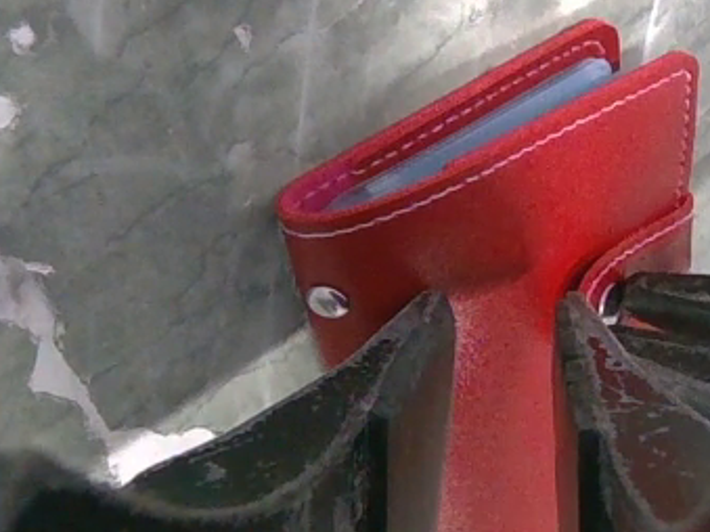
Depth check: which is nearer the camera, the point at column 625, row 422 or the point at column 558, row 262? Looking at the point at column 625, row 422 and the point at column 558, row 262, what sits nearer the lens is the point at column 625, row 422.
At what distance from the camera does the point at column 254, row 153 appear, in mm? The point at column 254, row 153 appears at a camera distance of 133 millimeters.
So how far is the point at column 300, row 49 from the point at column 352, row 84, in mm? A straight line from the point at column 300, row 49 to the point at column 352, row 84 would be 11 millimeters long.
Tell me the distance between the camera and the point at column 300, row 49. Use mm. From the viewpoint of this photo, the point at column 300, row 49 is 129 millimeters away.
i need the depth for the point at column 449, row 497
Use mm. Looking through the camera, the point at column 449, row 497 is about 174 millimeters away.
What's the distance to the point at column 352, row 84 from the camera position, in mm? The camera depth at the point at column 352, row 84 is 137 millimeters.
